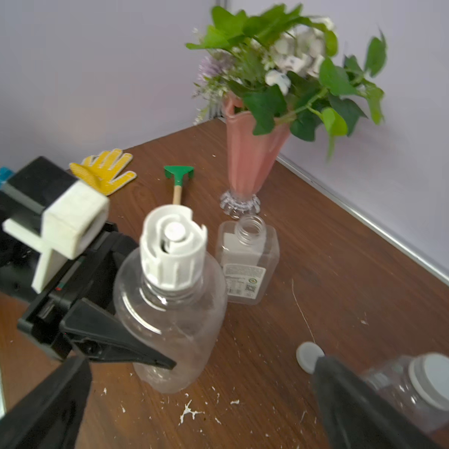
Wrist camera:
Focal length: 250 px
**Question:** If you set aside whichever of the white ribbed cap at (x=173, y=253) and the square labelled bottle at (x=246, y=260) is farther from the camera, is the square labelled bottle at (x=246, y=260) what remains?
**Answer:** no

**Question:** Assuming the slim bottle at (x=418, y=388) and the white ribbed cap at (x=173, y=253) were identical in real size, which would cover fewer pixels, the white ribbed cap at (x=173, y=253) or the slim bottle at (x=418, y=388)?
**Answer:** the slim bottle

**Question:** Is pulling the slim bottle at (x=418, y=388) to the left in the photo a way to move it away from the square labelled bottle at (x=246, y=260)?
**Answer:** no

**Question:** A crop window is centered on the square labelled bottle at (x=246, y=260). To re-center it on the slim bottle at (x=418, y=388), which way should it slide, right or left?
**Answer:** right

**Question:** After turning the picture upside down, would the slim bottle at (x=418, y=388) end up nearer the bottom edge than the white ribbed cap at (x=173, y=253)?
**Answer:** no

